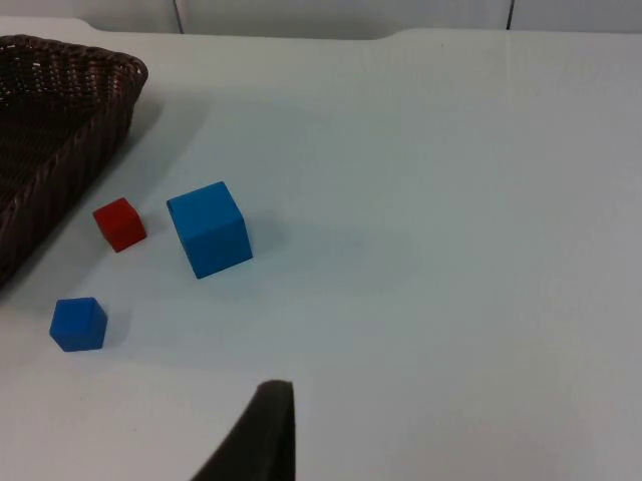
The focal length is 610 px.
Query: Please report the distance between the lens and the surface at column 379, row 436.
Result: 0.40 meters
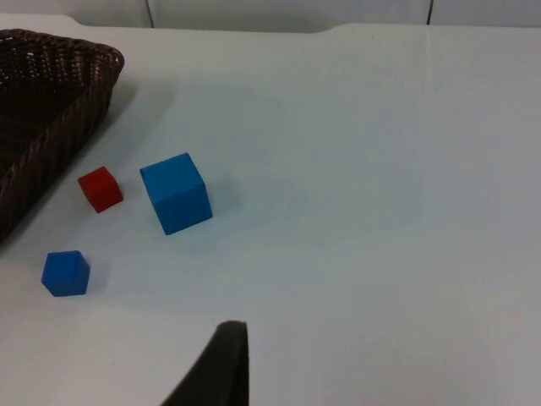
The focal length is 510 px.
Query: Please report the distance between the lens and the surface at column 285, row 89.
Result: 0.64 meters
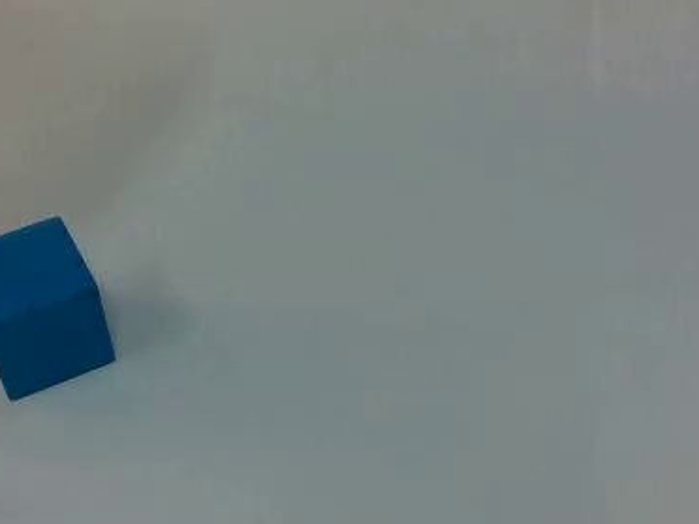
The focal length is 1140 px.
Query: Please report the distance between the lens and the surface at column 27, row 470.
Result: 0.46 meters
